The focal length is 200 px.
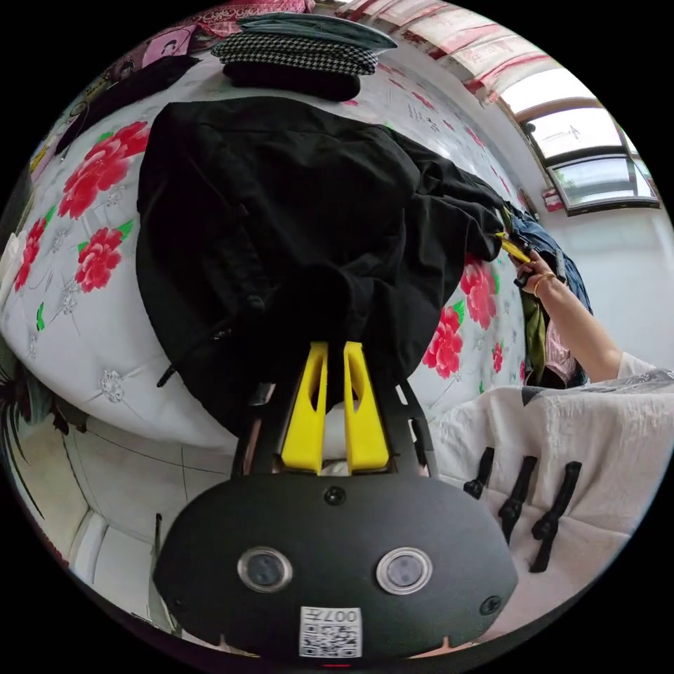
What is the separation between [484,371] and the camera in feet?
1.424

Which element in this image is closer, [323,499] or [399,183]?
[323,499]

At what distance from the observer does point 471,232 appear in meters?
0.324

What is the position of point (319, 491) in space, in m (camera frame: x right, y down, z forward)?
(-0.006, 0.043, 0.048)

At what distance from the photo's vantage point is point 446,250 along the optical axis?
1.064 feet

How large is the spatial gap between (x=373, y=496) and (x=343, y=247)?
0.264 m

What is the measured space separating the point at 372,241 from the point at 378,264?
1.51 inches

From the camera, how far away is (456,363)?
0.378 m

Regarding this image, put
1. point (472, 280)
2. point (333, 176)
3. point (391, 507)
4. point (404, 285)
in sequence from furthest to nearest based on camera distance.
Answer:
point (472, 280)
point (404, 285)
point (333, 176)
point (391, 507)

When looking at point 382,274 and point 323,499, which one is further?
point 382,274

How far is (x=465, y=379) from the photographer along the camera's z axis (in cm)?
38.9

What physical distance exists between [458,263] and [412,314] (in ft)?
0.638

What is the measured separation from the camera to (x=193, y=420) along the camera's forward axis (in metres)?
0.178

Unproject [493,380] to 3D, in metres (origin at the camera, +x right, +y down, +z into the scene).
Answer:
(0.448, 0.111, 0.465)

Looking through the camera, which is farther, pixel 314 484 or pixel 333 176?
pixel 333 176

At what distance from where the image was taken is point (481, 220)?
1.213 ft

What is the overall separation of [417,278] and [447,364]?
0.190 m

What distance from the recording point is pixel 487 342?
1.473ft

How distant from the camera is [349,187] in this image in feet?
0.682

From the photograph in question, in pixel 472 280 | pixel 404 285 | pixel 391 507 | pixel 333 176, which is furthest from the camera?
pixel 472 280

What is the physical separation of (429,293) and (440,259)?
0.268 ft

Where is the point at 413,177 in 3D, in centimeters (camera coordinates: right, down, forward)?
(11.4, -25.2, 22.9)

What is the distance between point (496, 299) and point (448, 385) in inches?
15.03
